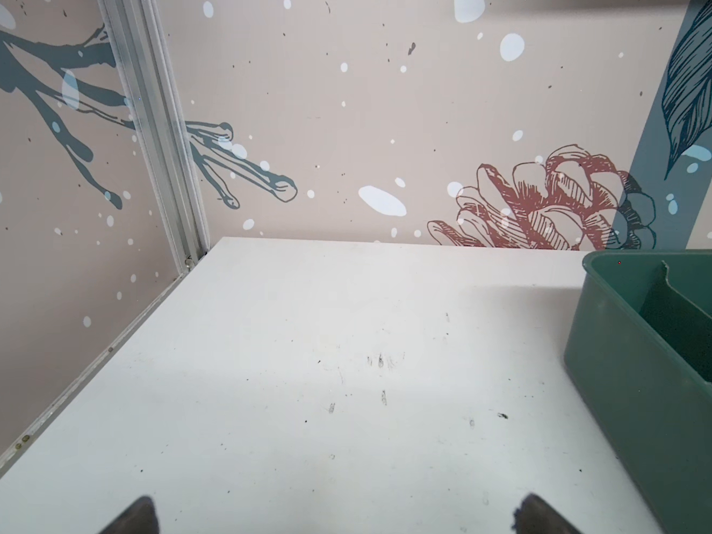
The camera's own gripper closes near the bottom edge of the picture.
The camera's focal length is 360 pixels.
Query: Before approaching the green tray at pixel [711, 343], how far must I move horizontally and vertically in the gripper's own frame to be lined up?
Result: 23.2 cm right / 3.0 cm down.
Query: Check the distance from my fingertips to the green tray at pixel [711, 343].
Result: 26.4 cm.
